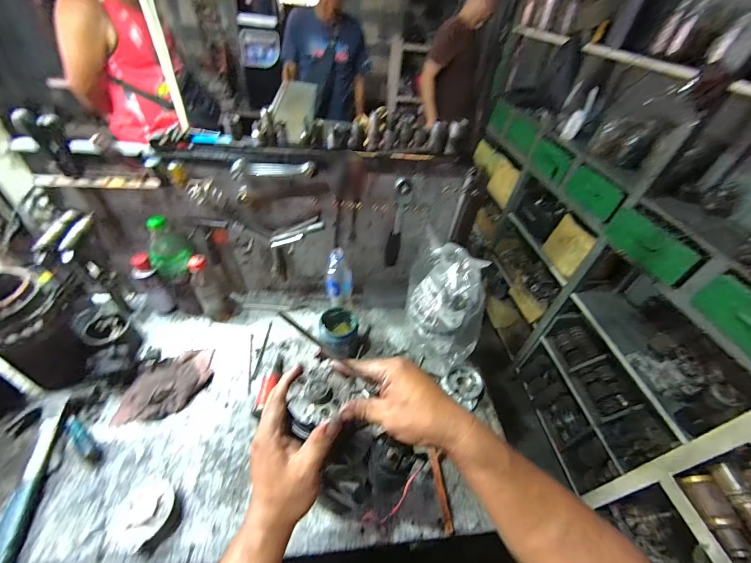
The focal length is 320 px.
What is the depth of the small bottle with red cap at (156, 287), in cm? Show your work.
Opposite edges: (133, 254), (168, 314)
Real span across the view ≈ 16.6 cm
Apparent span = sqrt((168 - 133)^2 + (314 - 254)^2) = 69 px
Depth = focal length * real span / apparent span = 320 * 16.6 / 69 = 77.0 cm
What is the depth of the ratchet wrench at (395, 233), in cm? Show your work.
Opposite edges: (405, 177), (391, 266)
Real span across the view ≈ 21.7 cm
Apparent span = sqrt((405 - 391)^2 + (266 - 177)^2) = 90 px
Depth = focal length * real span / apparent span = 320 * 21.7 / 90 = 77.2 cm
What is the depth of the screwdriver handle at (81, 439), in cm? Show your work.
Opposite edges: (67, 418), (99, 462)
Real span across the view ≈ 10.1 cm
Apparent span = sqrt((99 - 67)^2 + (462 - 418)^2) = 54 px
Depth = focal length * real span / apparent span = 320 * 10.1 / 54 = 59.9 cm
